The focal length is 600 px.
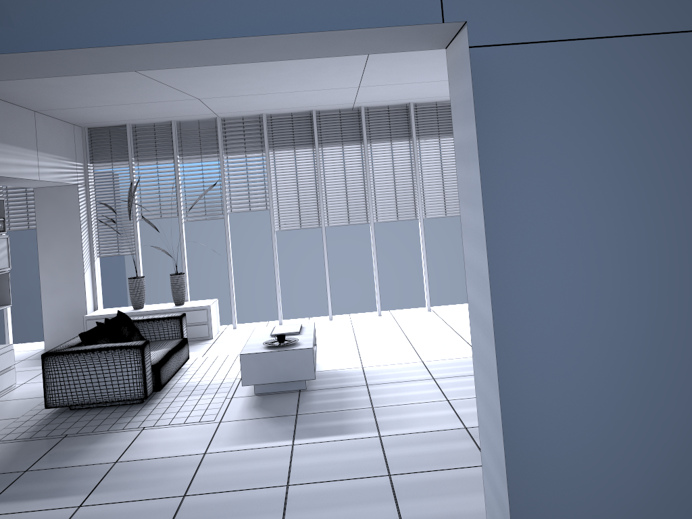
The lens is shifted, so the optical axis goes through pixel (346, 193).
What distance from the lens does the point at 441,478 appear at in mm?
3429

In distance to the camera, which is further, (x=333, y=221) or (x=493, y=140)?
(x=333, y=221)

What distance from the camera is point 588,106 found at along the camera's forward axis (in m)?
2.48

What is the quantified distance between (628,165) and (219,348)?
593 cm

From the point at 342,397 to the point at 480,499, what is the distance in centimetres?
204

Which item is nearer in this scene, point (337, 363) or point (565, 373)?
point (565, 373)

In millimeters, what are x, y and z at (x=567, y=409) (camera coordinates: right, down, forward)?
(908, 886, 2444)

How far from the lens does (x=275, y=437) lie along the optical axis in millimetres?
4268

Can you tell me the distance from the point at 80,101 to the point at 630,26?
602 centimetres

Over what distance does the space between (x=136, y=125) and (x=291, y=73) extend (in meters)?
3.53

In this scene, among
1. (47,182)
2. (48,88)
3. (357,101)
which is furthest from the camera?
(357,101)

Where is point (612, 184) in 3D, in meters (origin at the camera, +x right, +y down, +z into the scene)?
(1.11, -0.04, 2.48)

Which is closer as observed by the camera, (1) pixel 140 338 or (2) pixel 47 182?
(1) pixel 140 338

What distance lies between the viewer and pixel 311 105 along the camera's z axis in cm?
832

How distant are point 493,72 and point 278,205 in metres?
6.47

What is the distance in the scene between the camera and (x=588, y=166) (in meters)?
2.47

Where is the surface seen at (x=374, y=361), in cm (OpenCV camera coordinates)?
(30, 173, 613)

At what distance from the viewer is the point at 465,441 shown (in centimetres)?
392

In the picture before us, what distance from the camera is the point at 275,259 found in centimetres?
856

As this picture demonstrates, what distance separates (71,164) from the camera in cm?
808

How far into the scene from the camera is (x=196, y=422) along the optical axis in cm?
472

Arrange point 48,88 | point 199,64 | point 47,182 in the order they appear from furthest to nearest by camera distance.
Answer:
point 47,182 → point 48,88 → point 199,64

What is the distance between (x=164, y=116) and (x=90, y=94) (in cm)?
176
